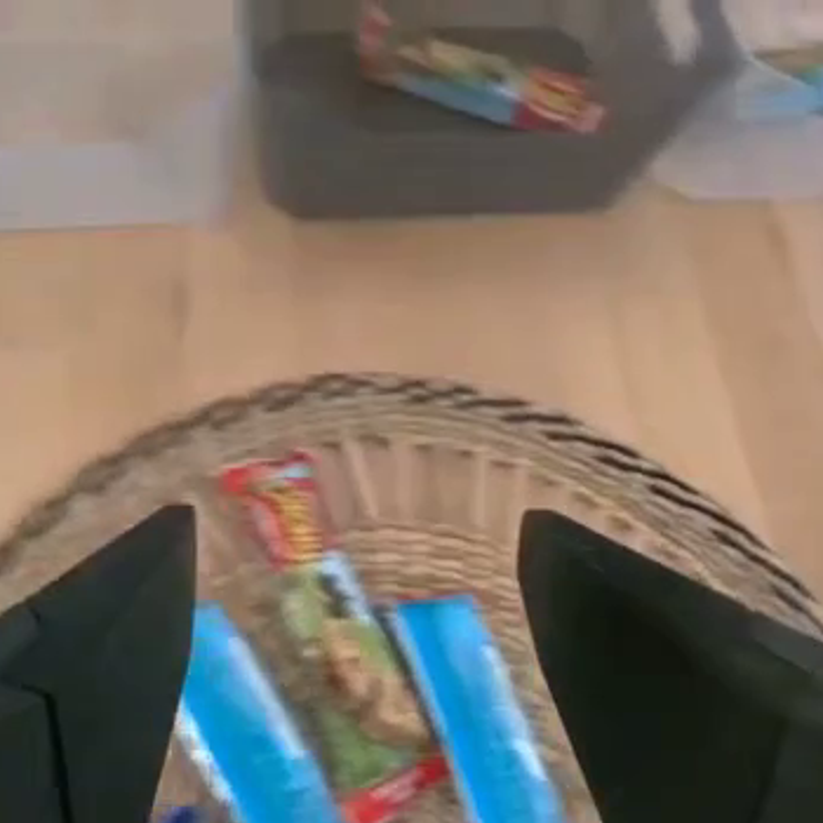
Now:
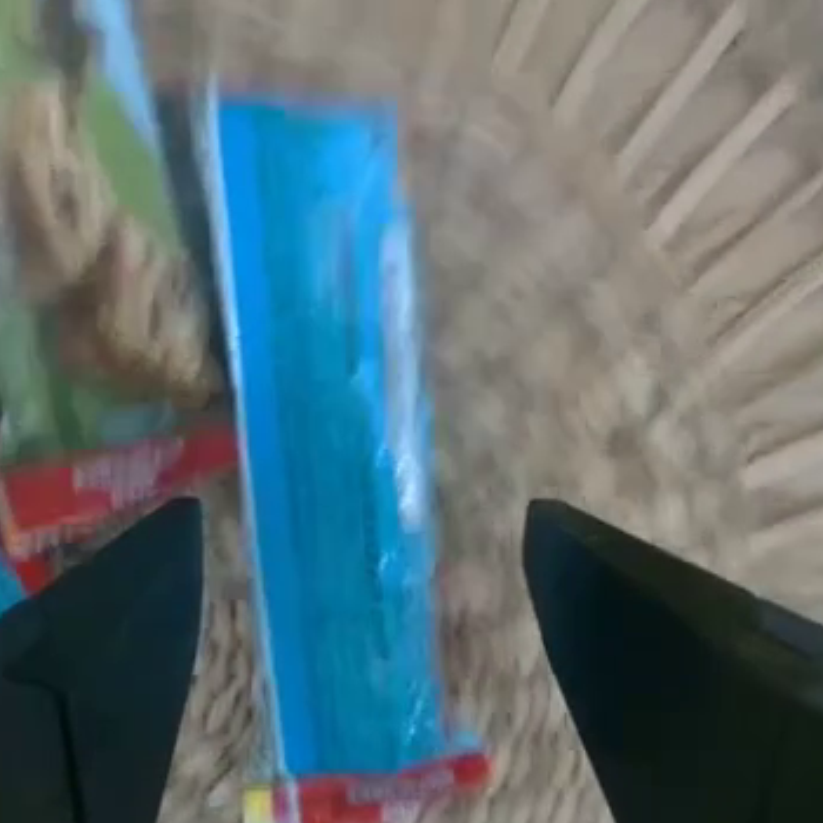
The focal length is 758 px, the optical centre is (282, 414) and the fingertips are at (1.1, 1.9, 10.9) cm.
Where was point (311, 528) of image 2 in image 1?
[495, 792]
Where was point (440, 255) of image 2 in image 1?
[508, 648]
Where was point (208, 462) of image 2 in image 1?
[434, 775]
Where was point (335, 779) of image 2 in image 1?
out of view
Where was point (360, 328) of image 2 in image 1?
[486, 688]
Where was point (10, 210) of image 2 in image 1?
[321, 671]
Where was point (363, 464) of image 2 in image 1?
[507, 753]
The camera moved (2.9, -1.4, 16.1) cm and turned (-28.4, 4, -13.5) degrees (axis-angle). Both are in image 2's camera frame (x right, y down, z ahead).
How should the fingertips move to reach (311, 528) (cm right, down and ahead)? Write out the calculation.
Same point in image 1: (495, 792)
Lens distortion: too large to triangulate
Depth ≈ 11.6 cm
Right of the camera = (x − centre x) × depth / focal length = (311 − 282) × 11.6 / 758 = 0.4 cm
Down from the camera = (y − centre y) × depth / focal length = (528 − 414) × 11.6 / 758 = 1.7 cm
Offset = (right, down, depth) − fingertips = (0.4, 1.7, 11.6) − (1.1, 1.9, 10.9) = (-0.7, -0.2, 0.7) cm
Between the fingers? maybe
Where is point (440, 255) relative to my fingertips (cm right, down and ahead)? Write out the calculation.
Same point in image 1: (508, 648)
Lens distortion: too large to triangulate
Depth ≈ 12.6 cm
Right of the camera = (x − centre x) × depth / focal length = (440 − 282) × 12.6 / 758 = 2.6 cm
Down from the camera = (y − centre y) × depth / focal length = (255 − 414) × 12.6 / 758 = -2.6 cm
Offset = (right, down, depth) − fingertips = (2.6, -2.6, 12.6) − (1.1, 1.9, 10.9) = (1.5, -4.5, 1.7) cm
Between the fingers? no
